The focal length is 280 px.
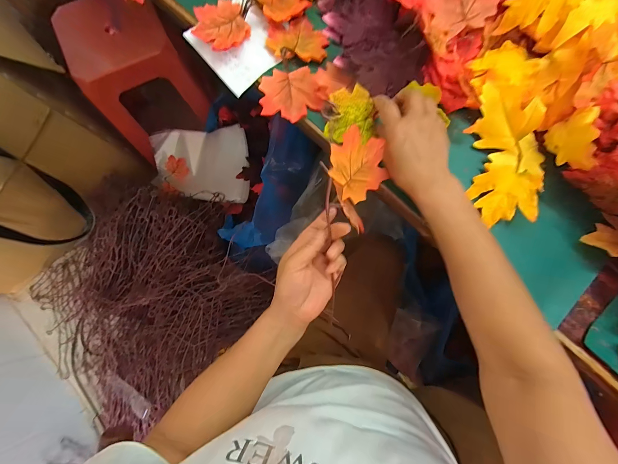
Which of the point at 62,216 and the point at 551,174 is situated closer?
the point at 551,174

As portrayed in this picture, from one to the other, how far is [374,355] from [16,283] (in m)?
1.33

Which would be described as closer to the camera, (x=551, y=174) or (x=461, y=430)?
(x=551, y=174)

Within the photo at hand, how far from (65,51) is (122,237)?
0.52 metres

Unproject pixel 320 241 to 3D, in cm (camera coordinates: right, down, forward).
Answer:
(1.5, 1.2, 34.2)

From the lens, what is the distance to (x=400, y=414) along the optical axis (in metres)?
0.33

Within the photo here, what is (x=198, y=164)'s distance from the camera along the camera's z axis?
39.94 inches

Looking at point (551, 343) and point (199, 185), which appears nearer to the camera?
point (551, 343)

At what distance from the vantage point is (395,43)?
0.36 m

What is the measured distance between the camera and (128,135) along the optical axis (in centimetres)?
93.5

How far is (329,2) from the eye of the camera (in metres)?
0.43

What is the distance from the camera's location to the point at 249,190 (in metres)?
0.92

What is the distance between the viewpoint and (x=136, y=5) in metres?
0.67

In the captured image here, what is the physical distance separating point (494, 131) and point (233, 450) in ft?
1.53

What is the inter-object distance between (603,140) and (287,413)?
18.17 inches

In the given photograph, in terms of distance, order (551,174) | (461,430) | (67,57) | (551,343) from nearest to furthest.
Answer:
(551,343) < (551,174) < (461,430) < (67,57)

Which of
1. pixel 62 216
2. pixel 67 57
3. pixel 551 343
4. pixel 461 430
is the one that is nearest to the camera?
pixel 551 343

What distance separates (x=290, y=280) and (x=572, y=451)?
0.897ft

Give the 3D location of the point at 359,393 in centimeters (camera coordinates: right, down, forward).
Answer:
(6.3, 20.3, 35.2)

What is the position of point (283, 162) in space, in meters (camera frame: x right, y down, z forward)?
(-0.076, -0.208, 0.832)

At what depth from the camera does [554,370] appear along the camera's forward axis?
24.3cm

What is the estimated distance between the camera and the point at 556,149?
0.34 meters

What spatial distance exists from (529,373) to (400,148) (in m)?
0.26
